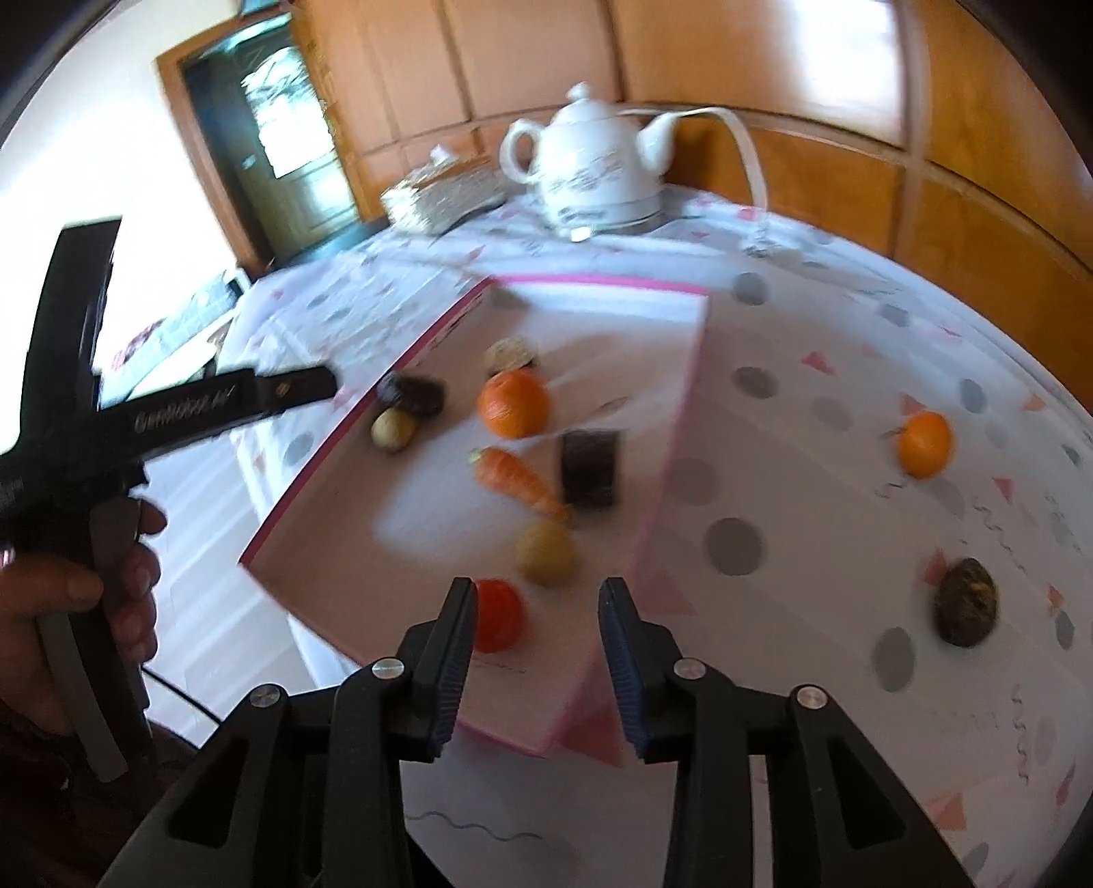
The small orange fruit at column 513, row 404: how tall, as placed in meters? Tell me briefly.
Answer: I'd say 0.035 metres.
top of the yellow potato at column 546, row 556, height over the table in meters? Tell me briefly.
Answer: It reaches 0.024 metres.
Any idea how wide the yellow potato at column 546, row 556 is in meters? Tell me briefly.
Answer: I'd estimate 0.025 metres.
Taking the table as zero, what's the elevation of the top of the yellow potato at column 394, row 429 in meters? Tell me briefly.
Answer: It reaches 0.021 metres.
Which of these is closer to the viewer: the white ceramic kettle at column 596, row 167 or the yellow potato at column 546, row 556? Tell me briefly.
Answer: Pretty sure it's the yellow potato.
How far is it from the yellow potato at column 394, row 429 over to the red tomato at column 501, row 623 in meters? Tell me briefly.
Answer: Approximately 0.141 metres.
